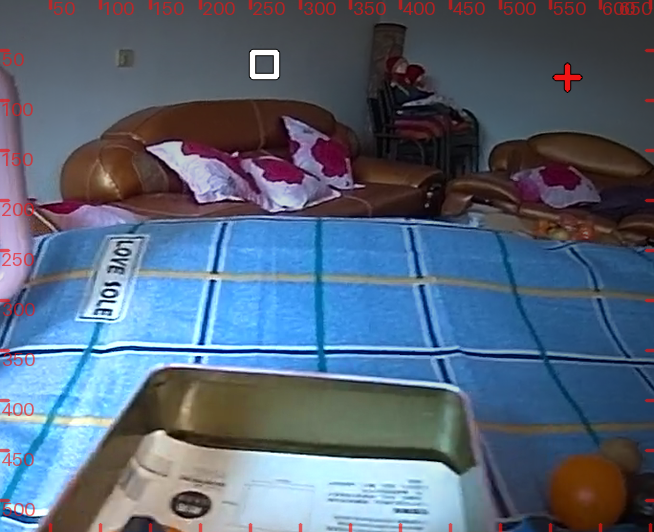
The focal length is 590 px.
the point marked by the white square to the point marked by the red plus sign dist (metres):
2.14
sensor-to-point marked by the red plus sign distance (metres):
3.86
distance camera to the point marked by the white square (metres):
3.43
